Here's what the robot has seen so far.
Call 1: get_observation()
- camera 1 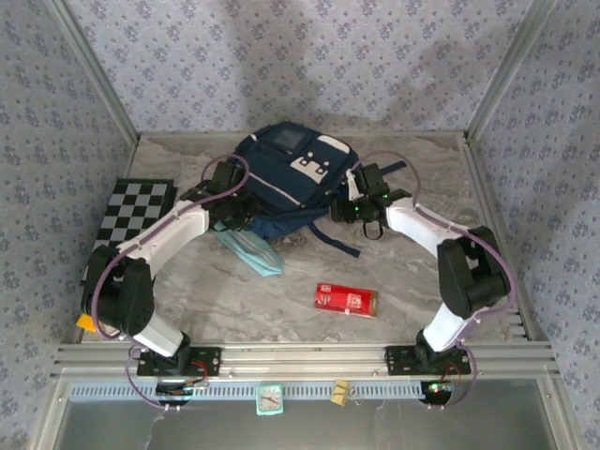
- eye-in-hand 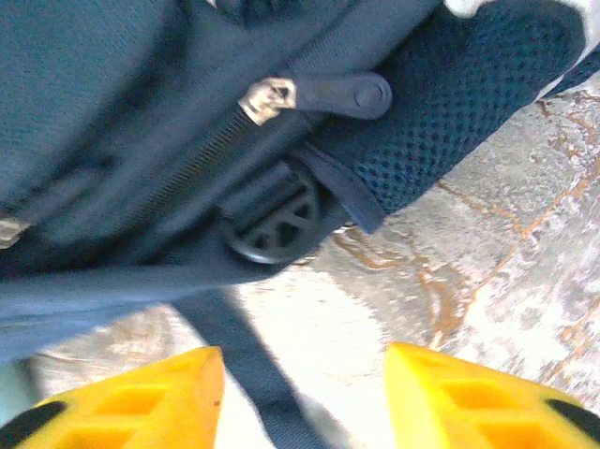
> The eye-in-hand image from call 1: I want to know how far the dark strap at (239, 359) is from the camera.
18.7 cm
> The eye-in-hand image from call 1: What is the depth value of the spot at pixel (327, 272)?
17.8 cm
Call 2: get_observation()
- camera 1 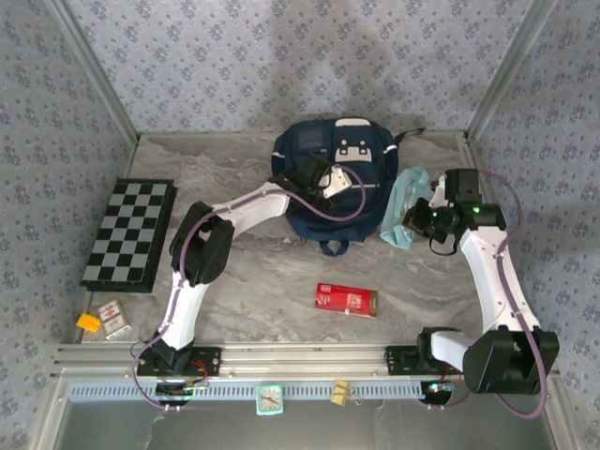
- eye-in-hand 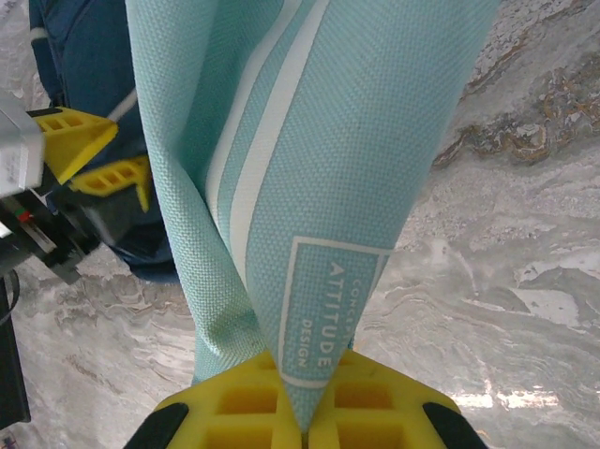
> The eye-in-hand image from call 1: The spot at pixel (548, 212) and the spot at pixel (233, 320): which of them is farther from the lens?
the spot at pixel (233, 320)
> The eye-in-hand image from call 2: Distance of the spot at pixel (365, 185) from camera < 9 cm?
yes
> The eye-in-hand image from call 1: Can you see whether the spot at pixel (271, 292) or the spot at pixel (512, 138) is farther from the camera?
the spot at pixel (271, 292)
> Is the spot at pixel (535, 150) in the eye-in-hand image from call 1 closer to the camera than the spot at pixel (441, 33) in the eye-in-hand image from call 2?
no
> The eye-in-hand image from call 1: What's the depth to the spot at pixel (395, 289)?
16.8 cm
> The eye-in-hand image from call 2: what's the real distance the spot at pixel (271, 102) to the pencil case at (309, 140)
1.6 cm
